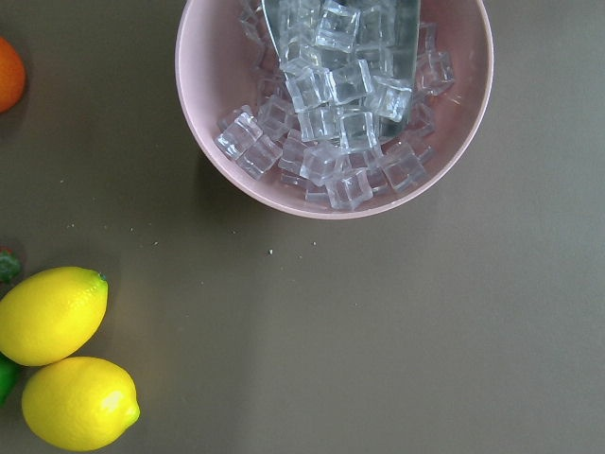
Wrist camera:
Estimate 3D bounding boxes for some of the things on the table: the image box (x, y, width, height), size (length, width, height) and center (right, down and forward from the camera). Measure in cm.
1. yellow lemon: [22, 357, 118, 94], [7.9, 6.2, 6.4], [-16.7, 13.1, 34.3] cm

